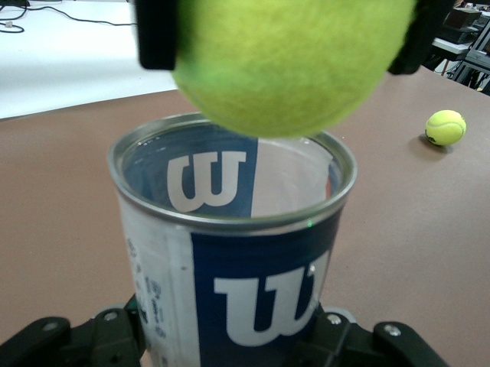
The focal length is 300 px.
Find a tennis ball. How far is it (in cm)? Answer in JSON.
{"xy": [269, 68], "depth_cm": 6.8}
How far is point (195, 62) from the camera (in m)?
0.072
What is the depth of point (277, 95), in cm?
7.2
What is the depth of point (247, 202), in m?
0.153
